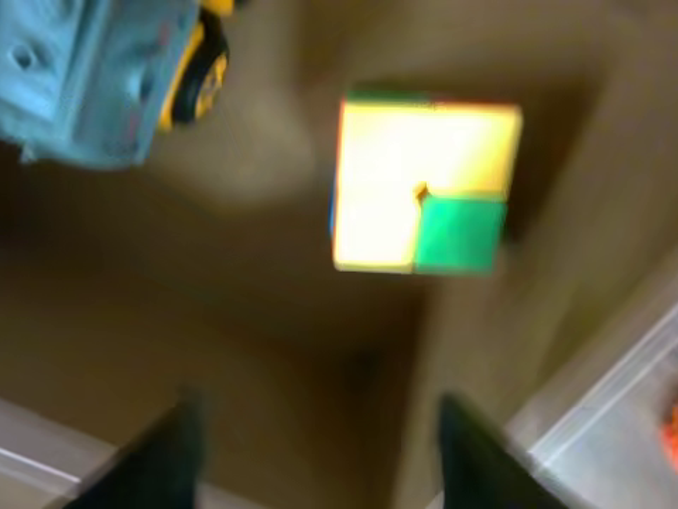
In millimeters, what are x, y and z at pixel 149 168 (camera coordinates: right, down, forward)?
(-78, -35, 183)

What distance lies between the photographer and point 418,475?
0.511ft

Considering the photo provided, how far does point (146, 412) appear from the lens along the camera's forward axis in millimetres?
146

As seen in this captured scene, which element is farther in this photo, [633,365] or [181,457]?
[633,365]

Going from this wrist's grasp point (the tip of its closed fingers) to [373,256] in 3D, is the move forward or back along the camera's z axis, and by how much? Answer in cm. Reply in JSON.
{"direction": "forward", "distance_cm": 5.1}

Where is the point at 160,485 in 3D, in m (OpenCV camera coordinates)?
(-0.028, 0.036, 0.070)

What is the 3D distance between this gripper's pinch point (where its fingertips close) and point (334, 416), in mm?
106

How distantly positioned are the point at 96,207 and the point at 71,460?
107mm

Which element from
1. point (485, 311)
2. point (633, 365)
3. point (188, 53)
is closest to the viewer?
point (633, 365)

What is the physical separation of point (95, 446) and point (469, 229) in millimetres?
128

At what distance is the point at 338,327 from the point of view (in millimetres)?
215

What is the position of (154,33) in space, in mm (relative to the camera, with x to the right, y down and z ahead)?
(-47, -57, 114)

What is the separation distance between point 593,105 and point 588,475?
19.7 cm

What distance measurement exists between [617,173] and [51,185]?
208mm

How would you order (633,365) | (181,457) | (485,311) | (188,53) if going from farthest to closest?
(485,311) > (188,53) > (633,365) > (181,457)

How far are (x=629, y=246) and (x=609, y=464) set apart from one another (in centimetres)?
18.8

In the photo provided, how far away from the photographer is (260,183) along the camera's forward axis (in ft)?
0.614

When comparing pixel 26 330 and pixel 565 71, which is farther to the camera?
pixel 565 71

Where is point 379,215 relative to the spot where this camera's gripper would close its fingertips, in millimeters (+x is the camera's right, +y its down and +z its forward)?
(19, -46, 46)

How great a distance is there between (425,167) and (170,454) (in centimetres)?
10.0

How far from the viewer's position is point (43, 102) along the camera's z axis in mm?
107

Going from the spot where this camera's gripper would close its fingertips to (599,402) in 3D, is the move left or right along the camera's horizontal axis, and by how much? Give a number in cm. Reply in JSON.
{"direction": "right", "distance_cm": 6.9}

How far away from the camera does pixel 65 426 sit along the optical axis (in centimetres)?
12.7

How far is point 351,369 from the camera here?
0.223 m

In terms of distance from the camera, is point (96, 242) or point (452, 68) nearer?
point (452, 68)

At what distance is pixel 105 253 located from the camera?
197 millimetres

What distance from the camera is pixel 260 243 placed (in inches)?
7.78
